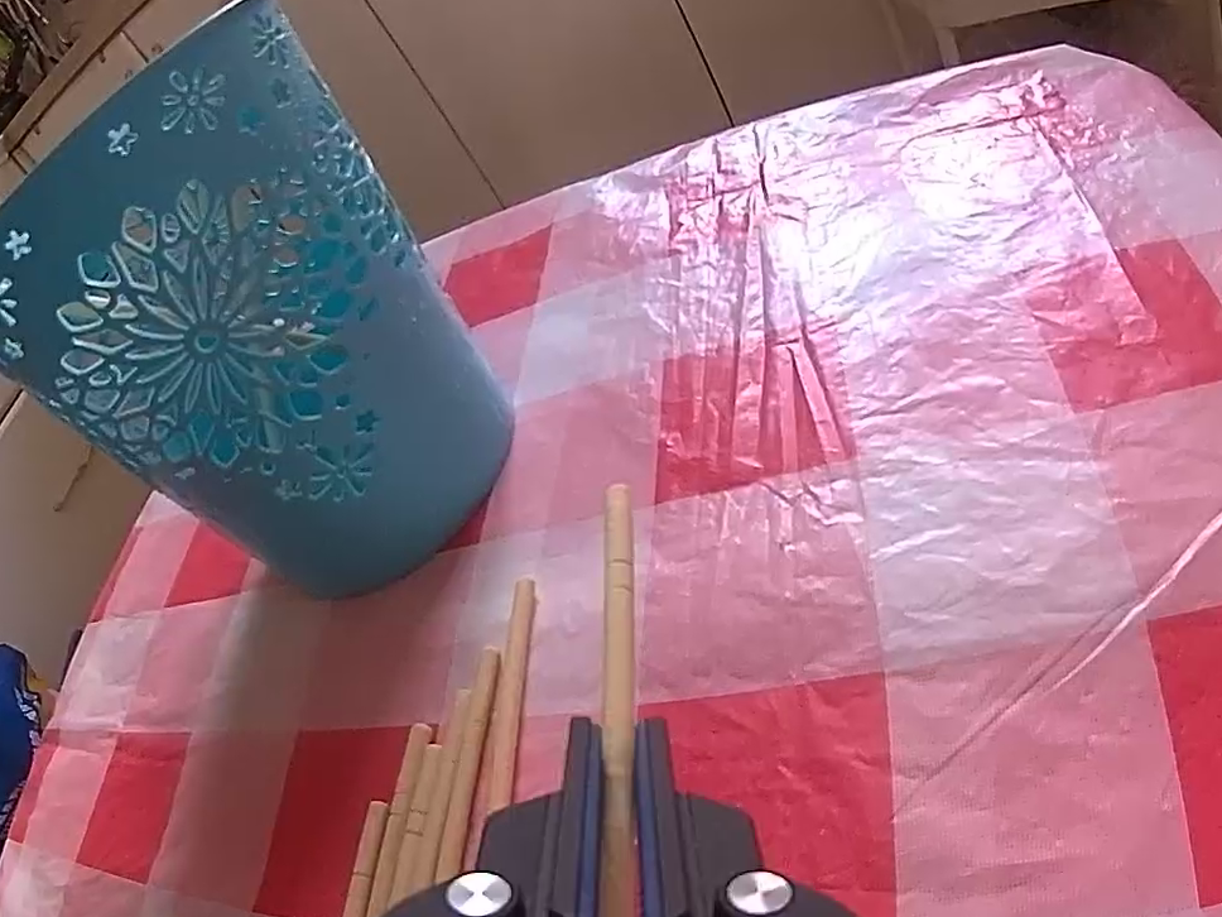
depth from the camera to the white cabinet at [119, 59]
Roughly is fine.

848 mm

